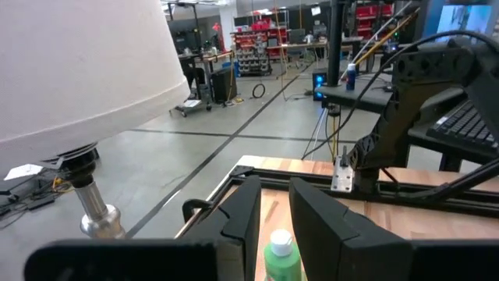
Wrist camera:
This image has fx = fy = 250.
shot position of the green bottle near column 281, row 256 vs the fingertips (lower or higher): lower
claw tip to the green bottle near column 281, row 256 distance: 25.4 cm
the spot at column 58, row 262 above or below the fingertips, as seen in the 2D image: below
